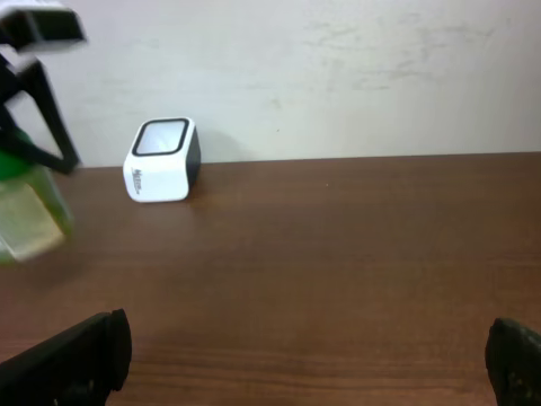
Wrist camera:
[request] Suppose the planner flips the frame vertically. Which side, right or left, holds the green-lidded jar seen at (6, 210)?
[reply] Left
[request] Which half of the frame is the worse place to drop a tool that must not touch the green-lidded jar seen at (6, 210), left or right?
[reply] Left
